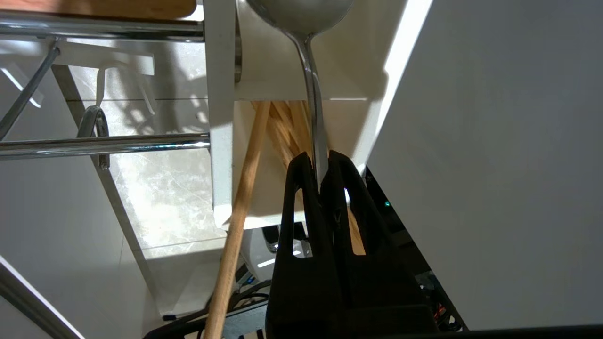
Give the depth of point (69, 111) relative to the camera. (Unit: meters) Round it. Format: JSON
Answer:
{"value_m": 0.71}
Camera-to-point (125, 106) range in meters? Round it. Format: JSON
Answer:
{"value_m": 0.72}
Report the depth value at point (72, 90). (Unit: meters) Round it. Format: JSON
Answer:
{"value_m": 0.68}
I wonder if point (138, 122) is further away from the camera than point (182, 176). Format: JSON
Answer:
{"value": false}
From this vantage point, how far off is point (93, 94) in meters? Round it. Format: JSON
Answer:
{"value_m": 0.70}
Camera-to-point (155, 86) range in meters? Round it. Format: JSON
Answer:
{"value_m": 0.71}
